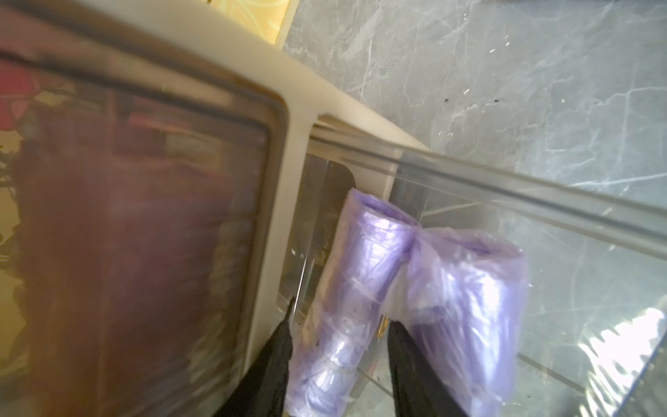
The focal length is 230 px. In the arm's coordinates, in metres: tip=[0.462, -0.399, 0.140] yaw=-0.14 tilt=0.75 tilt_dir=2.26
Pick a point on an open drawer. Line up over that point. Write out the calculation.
Open drawer: pixel (542, 202)
Where the gripper would land: (336, 333)
Error right in the image ≈ 0.080 m
Error up in the image ≈ 0.050 m
Image right, in the arm's axes = (cos(yaw), sin(yaw)) = (cos(-0.14), sin(-0.14)) = (0.990, -0.140)
Image up, in the arm's axes = (-sin(yaw), cos(yaw)) = (0.140, 0.990)
Move = error right * image right + error up * image up = 0.080 * (0.990, -0.140) + 0.050 * (0.140, 0.990) = (0.086, 0.038) m
Target = tip + move = (0.462, -0.399) + (0.086, 0.038) = (0.548, -0.361) m
Length of the move = sqrt(0.086^2 + 0.038^2) = 0.094 m
Lined up to begin with (within 0.02 m)? 0.094 >= 0.02, so no
